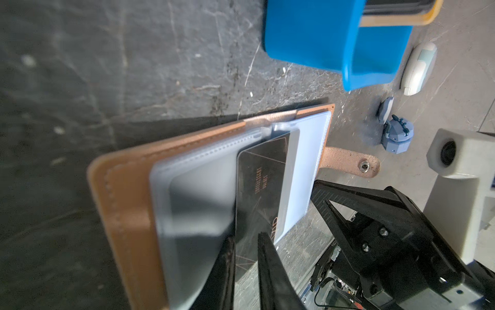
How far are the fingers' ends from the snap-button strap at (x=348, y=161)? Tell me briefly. Roughly 0.127 m.
